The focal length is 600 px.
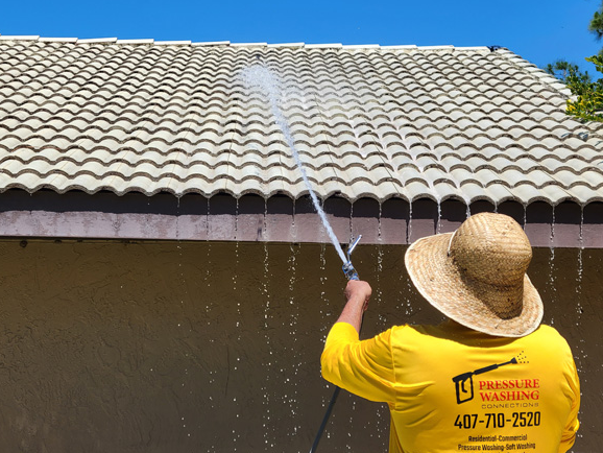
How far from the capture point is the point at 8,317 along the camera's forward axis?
525cm

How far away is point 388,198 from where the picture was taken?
12.6 feet

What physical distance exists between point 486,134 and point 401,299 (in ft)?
5.25

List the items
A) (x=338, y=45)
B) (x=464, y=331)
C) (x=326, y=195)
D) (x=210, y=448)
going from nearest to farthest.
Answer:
1. (x=464, y=331)
2. (x=326, y=195)
3. (x=210, y=448)
4. (x=338, y=45)

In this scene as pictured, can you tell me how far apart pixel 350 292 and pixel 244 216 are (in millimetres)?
1685

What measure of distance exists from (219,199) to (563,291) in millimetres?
3281

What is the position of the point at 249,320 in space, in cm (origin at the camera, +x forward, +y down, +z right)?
(527, 83, -46)

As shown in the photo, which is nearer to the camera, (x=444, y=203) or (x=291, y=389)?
(x=444, y=203)

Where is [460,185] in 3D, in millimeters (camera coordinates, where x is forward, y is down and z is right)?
(4090, -283, 1092)

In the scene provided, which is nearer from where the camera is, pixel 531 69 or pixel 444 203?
pixel 444 203

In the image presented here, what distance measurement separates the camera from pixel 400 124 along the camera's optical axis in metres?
5.30

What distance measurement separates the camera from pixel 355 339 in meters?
2.08

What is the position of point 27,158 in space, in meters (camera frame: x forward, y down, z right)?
(4.21, -0.48, -1.93)

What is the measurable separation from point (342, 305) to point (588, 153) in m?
2.34

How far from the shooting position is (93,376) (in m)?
5.23

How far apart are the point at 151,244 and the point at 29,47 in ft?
14.2

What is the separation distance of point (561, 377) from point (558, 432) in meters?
0.22

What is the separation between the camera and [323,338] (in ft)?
17.3

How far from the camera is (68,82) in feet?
20.8

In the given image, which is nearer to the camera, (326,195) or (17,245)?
(326,195)

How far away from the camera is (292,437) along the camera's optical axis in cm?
524

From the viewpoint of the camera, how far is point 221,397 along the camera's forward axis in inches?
206

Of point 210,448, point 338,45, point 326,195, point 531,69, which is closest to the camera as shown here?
point 326,195
